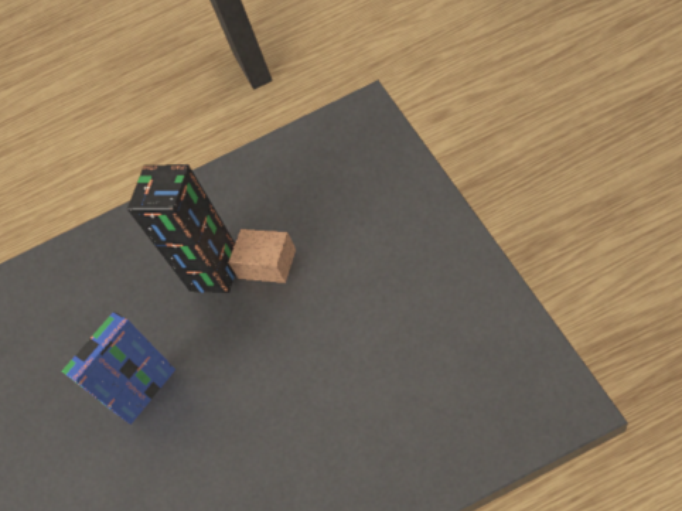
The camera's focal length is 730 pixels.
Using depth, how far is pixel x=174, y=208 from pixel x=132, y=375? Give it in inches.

Approx. 8.1 inches.

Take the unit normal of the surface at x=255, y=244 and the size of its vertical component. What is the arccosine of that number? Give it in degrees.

Approx. 0 deg.

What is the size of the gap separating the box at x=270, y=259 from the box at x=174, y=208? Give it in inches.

Approx. 0.3 inches.

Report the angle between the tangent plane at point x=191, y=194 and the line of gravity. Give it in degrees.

Approx. 0 deg.

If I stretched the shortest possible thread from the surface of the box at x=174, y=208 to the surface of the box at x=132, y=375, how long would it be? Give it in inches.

Approx. 4.1 inches.

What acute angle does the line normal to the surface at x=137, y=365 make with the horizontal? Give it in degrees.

Approx. 0 deg.

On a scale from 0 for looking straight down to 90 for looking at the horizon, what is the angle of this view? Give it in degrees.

Approx. 37 deg.

